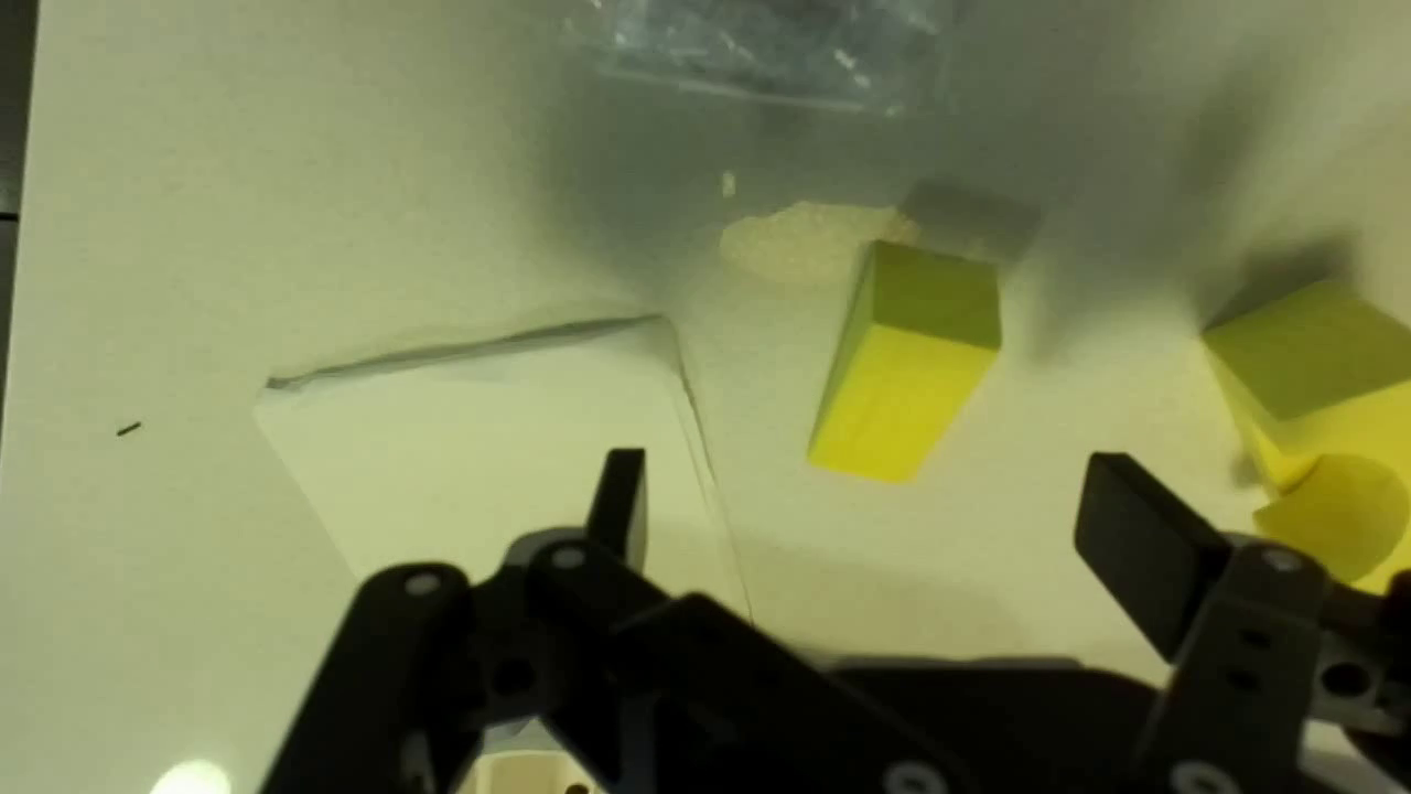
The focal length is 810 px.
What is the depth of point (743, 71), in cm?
17.0
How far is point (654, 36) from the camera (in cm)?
16.8
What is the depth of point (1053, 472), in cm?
21.9
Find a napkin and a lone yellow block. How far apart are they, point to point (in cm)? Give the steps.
Napkin: pixel (496, 441), depth ≈ 22.6 cm
Lone yellow block: pixel (909, 364), depth ≈ 18.0 cm
Offset across the image ≈ 10.6 cm
Depth offset = 22.6 - 18.0 = 4.6 cm
Total distance = sqrt(offset across the image^2 + depth offset^2) = sqrt(10.6^2 + 4.6^2) = 11.6 cm
